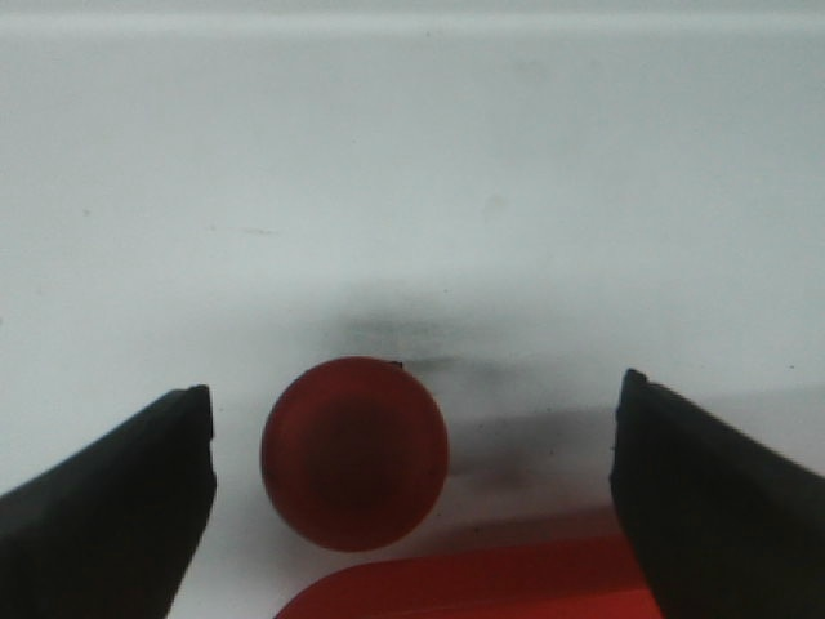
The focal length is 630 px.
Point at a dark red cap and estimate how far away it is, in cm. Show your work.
Pixel: (355, 451)
Endpoints: (286, 522), (422, 387)
Apparent span = sqrt((422 - 286)**2 + (522 - 387)**2) = 192 px
Actual span ~ 3.9 cm
Distance from the camera = focal length * actual span / apparent span = 630 * 3.9 / 192 = 12.8 cm
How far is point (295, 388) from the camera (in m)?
0.136
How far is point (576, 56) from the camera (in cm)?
23.6
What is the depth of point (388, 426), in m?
0.132
